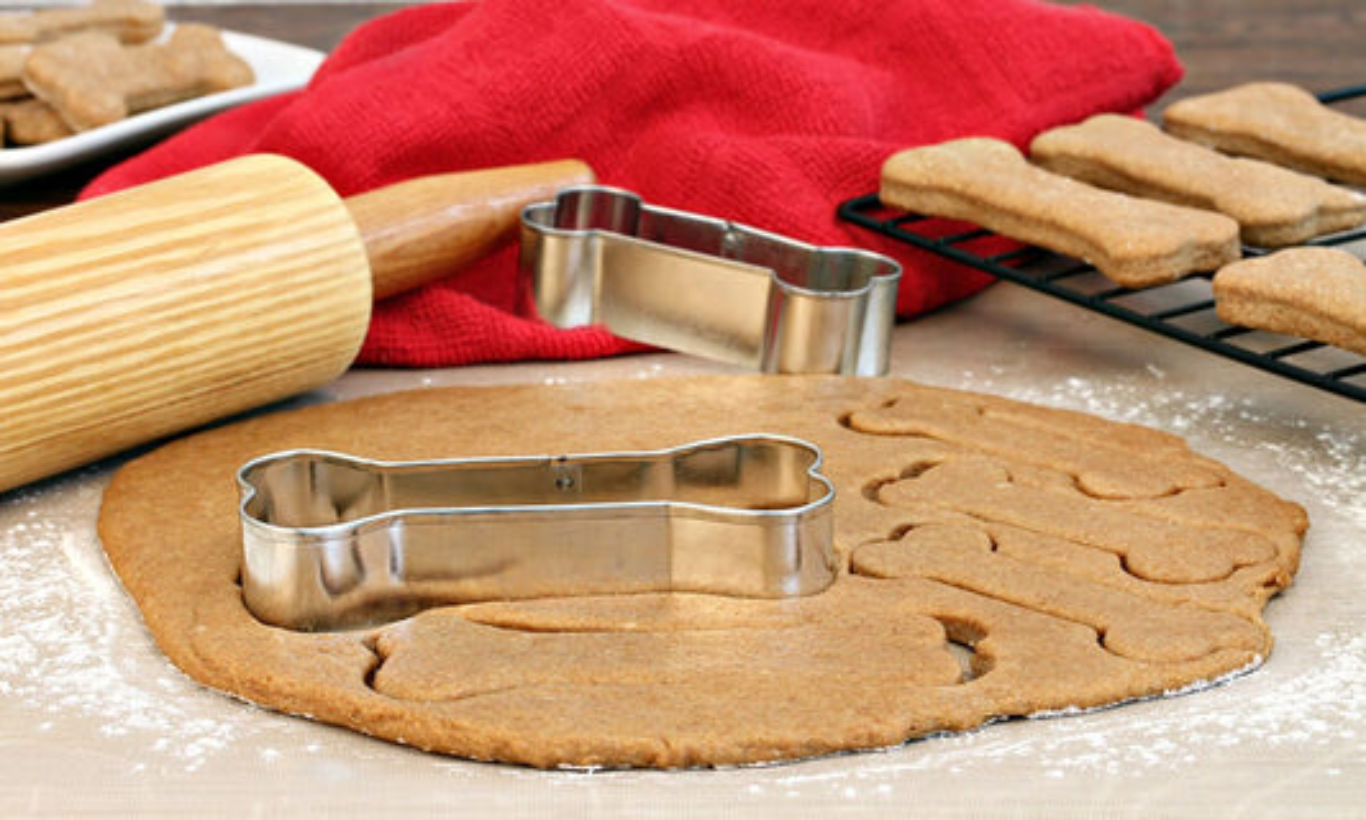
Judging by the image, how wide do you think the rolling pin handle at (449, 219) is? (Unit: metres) roughly 0.024 m
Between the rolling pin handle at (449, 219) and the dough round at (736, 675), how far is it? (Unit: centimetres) roughly 21.0 cm
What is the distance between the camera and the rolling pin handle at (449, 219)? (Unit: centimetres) roughly 69.5 cm
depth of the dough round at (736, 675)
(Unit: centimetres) roughly 52.1 cm
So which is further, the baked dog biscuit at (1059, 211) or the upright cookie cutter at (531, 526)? the baked dog biscuit
